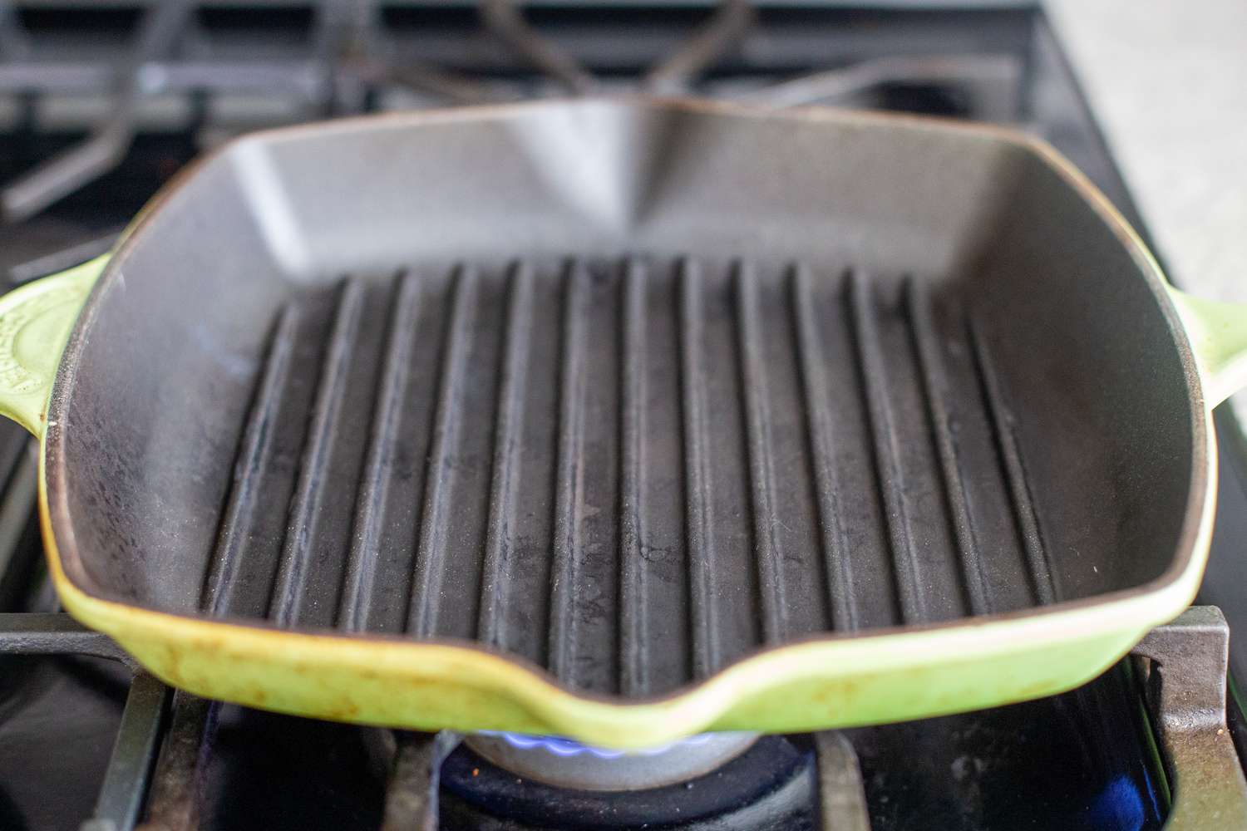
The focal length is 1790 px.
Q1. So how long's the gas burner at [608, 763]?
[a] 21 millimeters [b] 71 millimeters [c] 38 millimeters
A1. b

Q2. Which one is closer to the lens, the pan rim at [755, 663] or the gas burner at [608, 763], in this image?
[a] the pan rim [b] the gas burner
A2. a

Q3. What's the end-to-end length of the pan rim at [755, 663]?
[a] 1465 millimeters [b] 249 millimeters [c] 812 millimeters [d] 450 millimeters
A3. b

